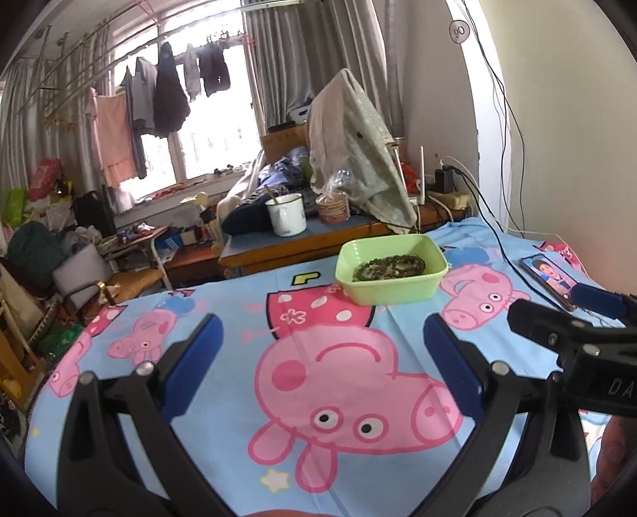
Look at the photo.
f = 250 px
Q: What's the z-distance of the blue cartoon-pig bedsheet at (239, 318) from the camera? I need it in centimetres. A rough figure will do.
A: 39 centimetres
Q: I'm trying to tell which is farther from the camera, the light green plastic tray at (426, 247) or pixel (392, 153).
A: pixel (392, 153)
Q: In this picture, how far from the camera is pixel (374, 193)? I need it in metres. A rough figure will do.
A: 0.57 metres
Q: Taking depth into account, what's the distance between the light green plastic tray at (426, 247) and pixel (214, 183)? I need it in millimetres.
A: 1750 millimetres
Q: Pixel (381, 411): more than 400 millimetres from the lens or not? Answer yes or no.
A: no
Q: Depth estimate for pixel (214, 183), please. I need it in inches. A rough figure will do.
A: 69 inches
